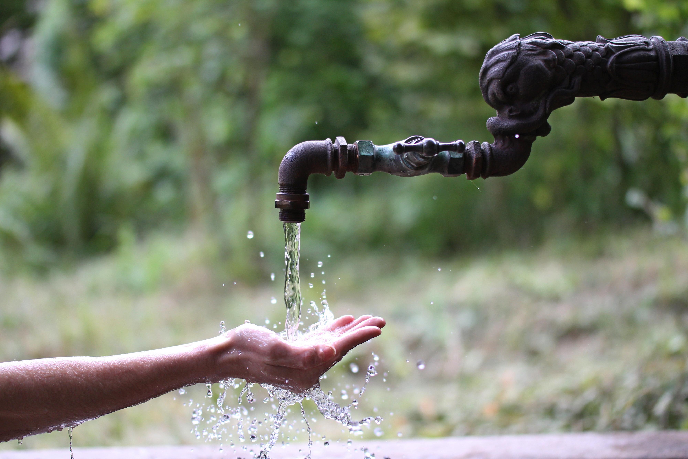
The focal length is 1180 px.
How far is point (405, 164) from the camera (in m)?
1.14
